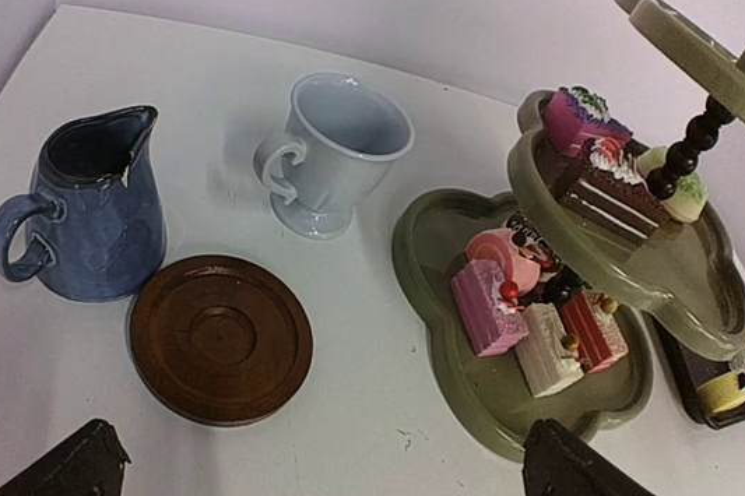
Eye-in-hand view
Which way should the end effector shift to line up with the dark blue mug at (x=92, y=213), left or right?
left
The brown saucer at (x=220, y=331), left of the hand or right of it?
left
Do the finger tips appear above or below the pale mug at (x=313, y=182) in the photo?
below
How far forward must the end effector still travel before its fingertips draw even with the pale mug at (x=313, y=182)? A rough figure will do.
23 centimeters
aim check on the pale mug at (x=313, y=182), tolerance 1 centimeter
no
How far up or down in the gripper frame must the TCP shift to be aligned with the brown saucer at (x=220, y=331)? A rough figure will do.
down: 10 centimeters
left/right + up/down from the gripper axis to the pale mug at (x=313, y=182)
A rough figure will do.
left: 1 centimeter, down: 3 centimeters
